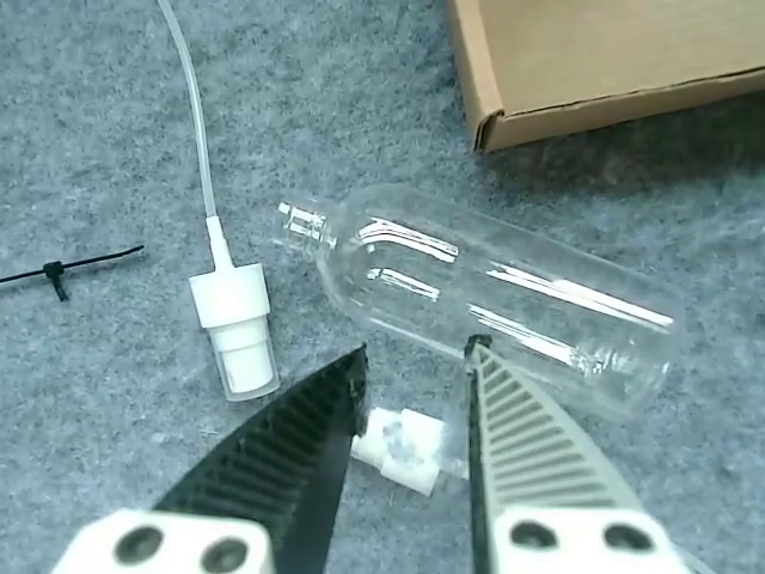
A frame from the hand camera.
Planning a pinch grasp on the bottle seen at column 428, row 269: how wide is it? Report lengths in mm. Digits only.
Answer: 46
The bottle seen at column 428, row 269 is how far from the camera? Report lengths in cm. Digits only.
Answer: 17.4
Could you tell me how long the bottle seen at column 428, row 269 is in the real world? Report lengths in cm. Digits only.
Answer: 13.2
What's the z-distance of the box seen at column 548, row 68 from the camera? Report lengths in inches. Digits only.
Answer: 6.5
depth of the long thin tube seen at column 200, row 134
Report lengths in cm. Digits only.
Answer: 17.6
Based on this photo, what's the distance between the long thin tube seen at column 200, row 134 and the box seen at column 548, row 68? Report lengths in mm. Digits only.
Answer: 111
